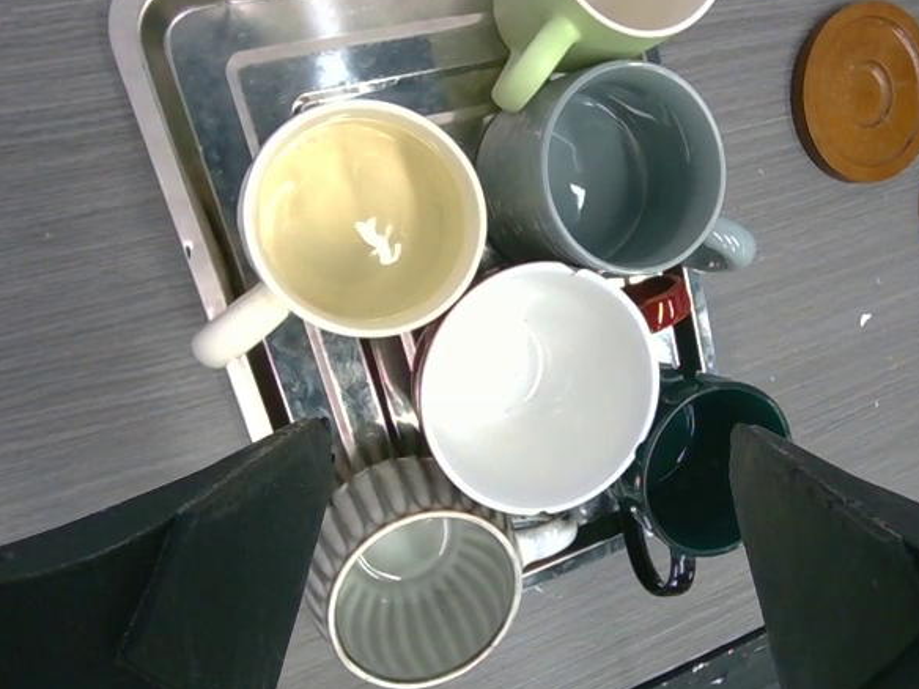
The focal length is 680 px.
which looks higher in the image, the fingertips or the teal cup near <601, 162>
the teal cup near <601, 162>
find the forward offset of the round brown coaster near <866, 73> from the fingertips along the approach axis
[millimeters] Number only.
323
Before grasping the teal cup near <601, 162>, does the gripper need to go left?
no
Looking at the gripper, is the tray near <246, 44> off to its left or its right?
left
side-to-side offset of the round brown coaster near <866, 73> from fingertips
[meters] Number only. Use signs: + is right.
+0.208
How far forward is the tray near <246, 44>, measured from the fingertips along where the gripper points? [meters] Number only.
0.224
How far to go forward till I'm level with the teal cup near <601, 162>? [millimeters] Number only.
236
